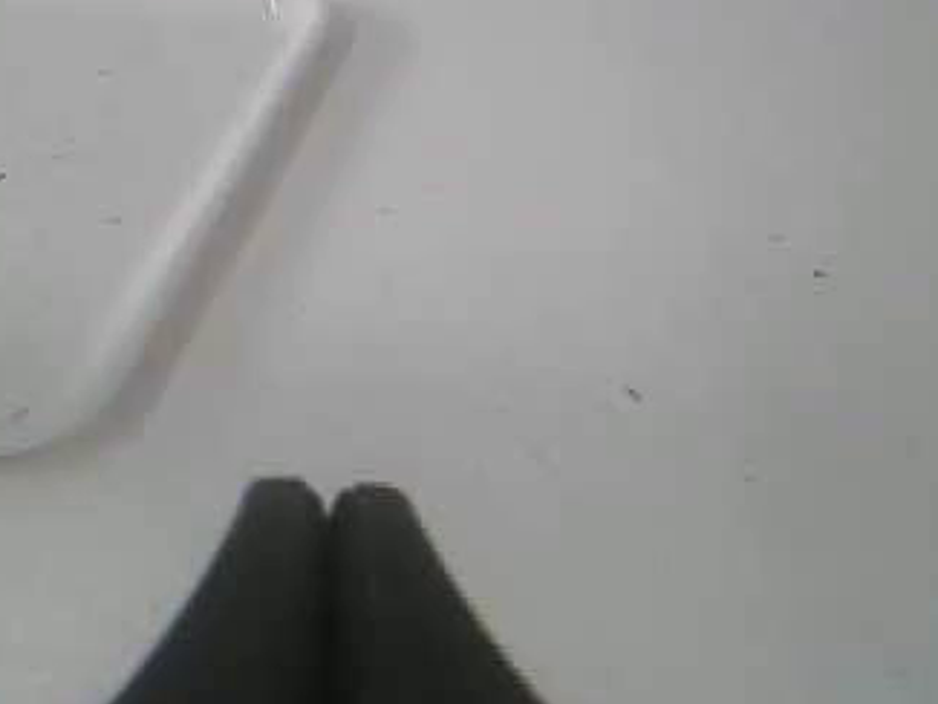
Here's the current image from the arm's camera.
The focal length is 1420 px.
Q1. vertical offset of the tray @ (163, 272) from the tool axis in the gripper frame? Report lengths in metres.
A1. 0.087 metres down

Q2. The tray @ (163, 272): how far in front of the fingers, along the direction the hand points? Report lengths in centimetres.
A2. 27.9 centimetres

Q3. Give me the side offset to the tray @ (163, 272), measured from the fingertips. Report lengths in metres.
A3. 0.043 metres to the left

